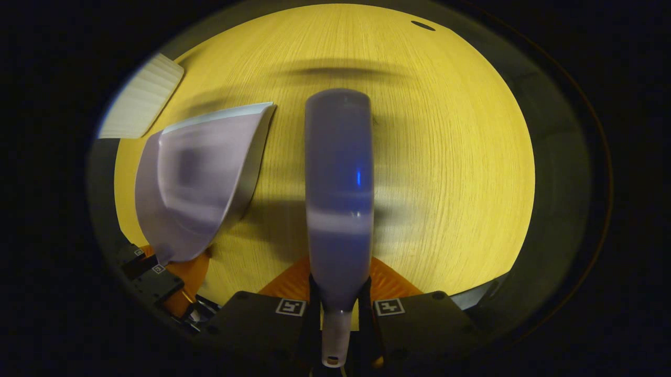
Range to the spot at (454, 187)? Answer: The camera is 17.1 cm from the spot at (454, 187).
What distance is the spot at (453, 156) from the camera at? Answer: I'd estimate 16.6 cm.
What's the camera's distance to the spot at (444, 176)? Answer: I'd say 17.0 cm.
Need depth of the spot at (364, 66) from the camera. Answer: The camera is 15.4 cm from the spot at (364, 66).
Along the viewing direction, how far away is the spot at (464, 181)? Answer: Maybe 16.9 cm.
